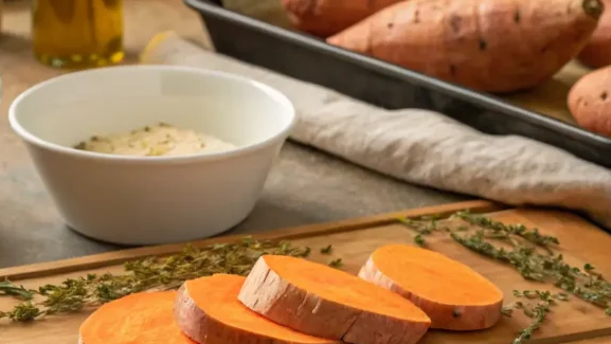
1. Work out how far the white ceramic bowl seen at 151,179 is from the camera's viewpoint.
100.0 cm
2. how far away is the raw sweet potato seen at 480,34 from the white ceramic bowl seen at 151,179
25.3 cm
